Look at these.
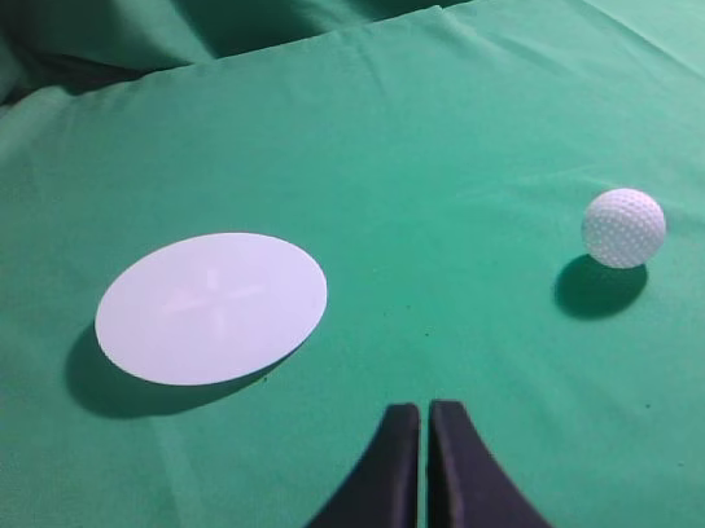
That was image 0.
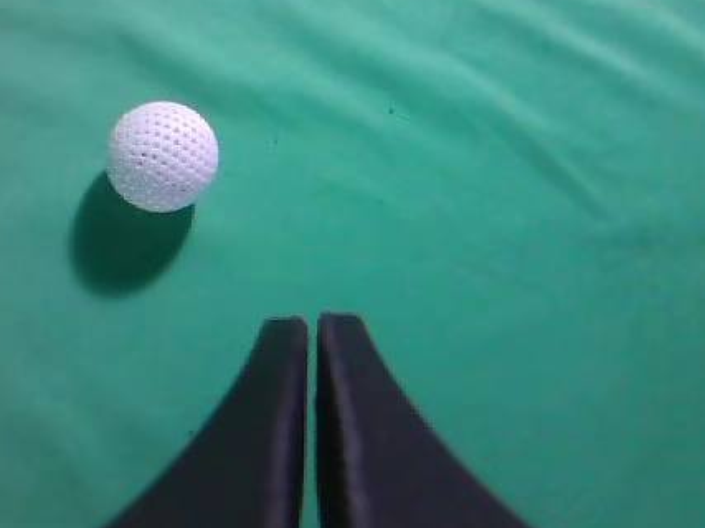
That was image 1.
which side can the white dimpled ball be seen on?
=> Left
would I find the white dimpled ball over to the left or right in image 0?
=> Right
